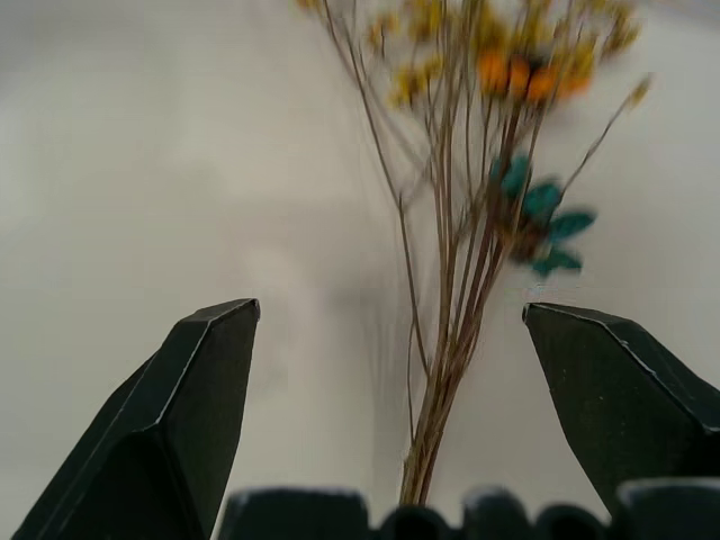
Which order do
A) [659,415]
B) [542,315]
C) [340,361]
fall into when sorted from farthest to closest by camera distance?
1. [340,361]
2. [542,315]
3. [659,415]

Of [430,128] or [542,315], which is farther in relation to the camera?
[430,128]

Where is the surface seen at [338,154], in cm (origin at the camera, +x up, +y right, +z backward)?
(5.3, -0.7, -20.5)

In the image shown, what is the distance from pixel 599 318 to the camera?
81mm

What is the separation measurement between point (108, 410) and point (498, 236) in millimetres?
167

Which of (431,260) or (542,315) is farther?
(431,260)

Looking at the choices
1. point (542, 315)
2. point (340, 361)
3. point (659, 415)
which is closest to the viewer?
point (659, 415)

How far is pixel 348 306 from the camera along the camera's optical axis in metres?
0.184

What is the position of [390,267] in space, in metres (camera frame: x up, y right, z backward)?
(0.001, 0.016, -0.191)

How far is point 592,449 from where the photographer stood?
0.262 ft

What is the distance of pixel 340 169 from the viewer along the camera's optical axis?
8.00 inches

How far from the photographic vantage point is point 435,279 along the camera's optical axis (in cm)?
19.1

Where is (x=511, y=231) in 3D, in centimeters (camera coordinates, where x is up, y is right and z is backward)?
(1.7, 6.7, -19.0)

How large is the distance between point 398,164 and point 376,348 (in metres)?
0.085

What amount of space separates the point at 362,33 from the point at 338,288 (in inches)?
5.21

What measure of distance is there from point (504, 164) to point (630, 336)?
138 mm

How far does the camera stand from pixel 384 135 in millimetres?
209

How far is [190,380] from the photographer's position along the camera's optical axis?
0.216 feet

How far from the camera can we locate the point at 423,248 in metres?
0.195

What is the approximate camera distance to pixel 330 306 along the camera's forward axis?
0.602 feet

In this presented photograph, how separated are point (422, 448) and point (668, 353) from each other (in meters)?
0.115
